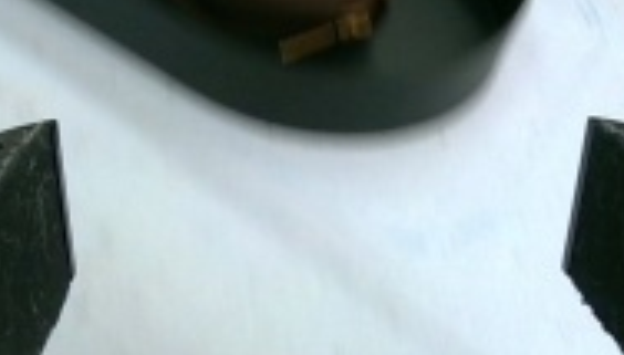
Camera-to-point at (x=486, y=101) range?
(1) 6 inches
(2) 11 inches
(2)

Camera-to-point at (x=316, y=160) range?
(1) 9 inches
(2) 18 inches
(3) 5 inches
(1)

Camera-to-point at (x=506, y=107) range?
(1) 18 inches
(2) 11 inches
(2)

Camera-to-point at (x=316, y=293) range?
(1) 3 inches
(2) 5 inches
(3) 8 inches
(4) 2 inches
(3)

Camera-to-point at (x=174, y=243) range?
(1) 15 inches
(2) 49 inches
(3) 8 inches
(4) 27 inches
(3)

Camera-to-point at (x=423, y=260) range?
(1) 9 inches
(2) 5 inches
(1)

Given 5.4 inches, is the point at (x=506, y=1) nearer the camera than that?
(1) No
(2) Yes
(1)

